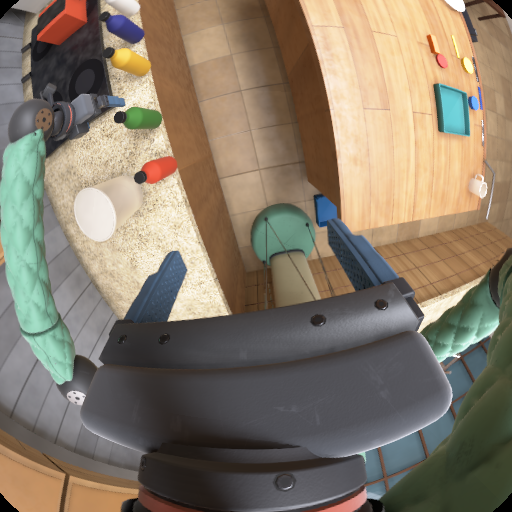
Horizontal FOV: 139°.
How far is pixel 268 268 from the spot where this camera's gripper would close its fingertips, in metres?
1.849

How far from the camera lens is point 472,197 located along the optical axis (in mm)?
739

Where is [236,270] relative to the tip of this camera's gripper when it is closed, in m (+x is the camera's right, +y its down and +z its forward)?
(-0.146, 0.117, 1.440)

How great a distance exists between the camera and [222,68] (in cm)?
107.9

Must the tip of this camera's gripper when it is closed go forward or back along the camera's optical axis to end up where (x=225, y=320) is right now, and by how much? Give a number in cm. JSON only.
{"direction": "back", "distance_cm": 8.7}

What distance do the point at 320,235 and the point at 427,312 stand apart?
44.38 inches

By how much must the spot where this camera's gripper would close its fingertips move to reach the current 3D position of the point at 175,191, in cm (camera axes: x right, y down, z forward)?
(-29.1, -22.8, 55.1)

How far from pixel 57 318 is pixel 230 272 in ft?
3.794

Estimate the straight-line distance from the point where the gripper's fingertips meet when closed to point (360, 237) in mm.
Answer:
75

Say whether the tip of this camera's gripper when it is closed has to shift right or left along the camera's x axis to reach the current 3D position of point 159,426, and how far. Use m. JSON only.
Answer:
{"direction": "left", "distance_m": 0.021}

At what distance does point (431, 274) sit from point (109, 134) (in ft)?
7.521

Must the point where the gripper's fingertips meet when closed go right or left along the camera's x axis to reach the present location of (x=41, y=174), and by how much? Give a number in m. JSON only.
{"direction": "left", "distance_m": 0.329}

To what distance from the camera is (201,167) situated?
44.13 inches

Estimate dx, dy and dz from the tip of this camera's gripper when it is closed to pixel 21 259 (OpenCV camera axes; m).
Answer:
(-0.348, 0.012, 0.019)

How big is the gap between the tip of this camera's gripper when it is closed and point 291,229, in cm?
143.6

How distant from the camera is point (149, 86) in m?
0.489

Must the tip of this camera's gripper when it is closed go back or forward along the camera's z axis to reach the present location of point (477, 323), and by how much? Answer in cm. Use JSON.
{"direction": "forward", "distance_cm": 6.9}

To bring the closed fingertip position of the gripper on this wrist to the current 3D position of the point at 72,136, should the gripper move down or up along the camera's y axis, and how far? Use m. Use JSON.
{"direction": "up", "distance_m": 0.220}

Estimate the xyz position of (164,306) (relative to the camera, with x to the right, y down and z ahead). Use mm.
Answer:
(-56, 31, 118)

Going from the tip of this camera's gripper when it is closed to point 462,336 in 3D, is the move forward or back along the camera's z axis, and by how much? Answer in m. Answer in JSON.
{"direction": "forward", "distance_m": 0.099}
